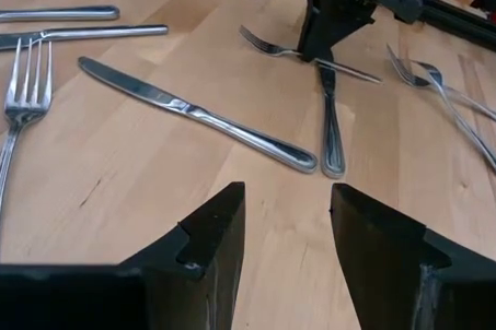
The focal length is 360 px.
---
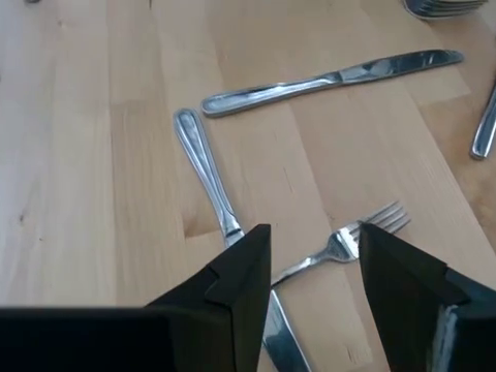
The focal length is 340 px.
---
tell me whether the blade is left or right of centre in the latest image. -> right
